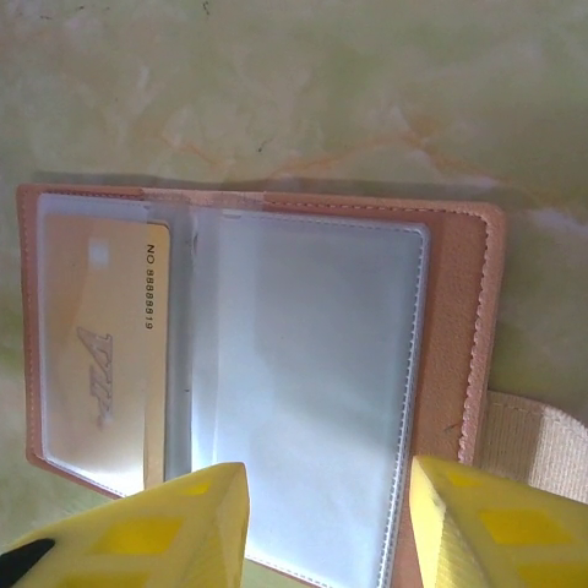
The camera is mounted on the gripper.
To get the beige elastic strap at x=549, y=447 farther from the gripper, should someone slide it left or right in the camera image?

Right

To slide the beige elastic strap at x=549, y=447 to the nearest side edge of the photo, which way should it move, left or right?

Right

